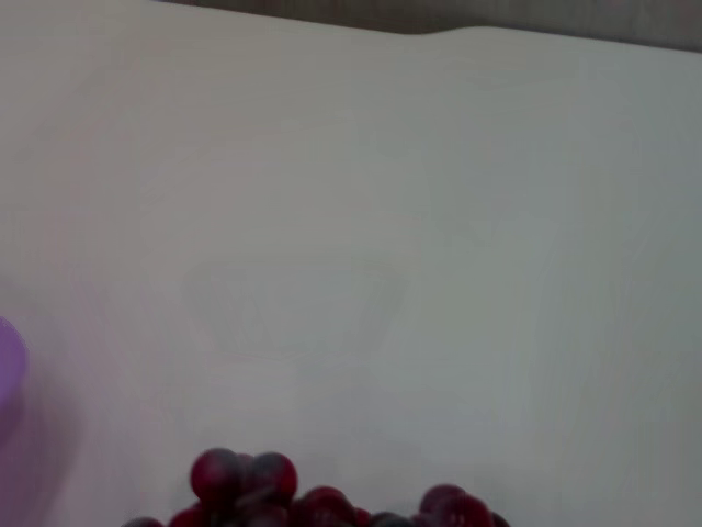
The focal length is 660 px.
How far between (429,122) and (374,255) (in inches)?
4.70

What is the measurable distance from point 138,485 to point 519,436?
155mm

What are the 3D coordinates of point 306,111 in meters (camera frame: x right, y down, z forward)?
(-0.034, -0.101, 0.436)

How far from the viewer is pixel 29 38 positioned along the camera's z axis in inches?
20.35

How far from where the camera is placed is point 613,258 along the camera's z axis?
33.8cm

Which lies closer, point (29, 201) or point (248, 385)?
point (248, 385)

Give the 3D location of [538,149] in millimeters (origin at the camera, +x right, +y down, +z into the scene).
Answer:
(107, -69, 398)

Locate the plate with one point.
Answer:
[6,374]

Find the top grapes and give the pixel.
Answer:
[247, 481]

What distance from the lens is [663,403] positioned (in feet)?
0.925

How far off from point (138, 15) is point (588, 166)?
36.5 centimetres

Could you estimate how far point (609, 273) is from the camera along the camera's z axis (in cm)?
33.2

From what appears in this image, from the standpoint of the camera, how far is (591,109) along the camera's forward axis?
1.387 feet

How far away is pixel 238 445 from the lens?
277 mm

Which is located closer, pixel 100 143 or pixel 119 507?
pixel 119 507

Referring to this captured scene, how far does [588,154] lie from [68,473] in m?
0.318

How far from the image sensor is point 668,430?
274mm

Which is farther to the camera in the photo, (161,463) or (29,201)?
(29,201)

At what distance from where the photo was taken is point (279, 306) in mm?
326
